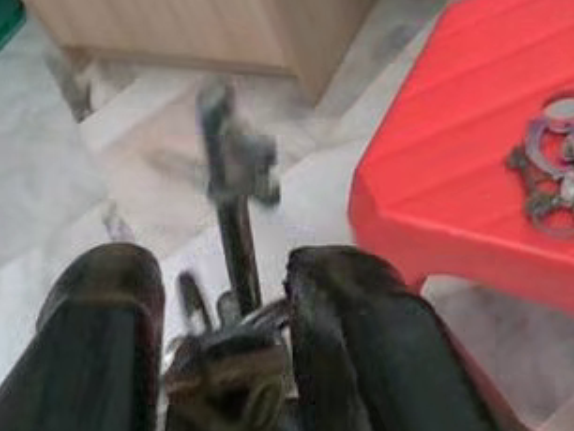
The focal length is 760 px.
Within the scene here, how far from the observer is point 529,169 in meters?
0.58

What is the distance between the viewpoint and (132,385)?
0.06 m

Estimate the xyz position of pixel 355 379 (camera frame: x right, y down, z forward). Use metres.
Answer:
(0.006, 0.015, 0.072)

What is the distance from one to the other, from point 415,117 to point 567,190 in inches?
5.55

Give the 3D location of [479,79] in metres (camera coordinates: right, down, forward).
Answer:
(0.155, -0.111, 0.645)

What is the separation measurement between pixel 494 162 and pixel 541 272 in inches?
3.70

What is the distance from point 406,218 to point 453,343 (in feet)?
1.70

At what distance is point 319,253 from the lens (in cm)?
10.0

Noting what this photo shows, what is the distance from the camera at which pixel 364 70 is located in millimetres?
1311

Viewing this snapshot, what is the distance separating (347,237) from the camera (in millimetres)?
1123

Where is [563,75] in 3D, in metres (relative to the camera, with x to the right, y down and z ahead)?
(0.213, -0.109, 0.622)

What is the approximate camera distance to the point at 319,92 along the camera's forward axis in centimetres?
129.3

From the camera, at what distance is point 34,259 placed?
1.28m

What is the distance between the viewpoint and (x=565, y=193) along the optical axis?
55.4cm

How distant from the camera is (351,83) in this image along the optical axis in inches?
51.27

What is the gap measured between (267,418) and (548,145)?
0.52 meters

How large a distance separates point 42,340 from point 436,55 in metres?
0.65
